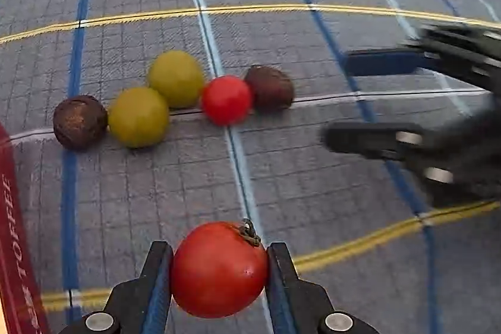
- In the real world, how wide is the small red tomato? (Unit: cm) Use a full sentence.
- The small red tomato measures 3.2 cm across.
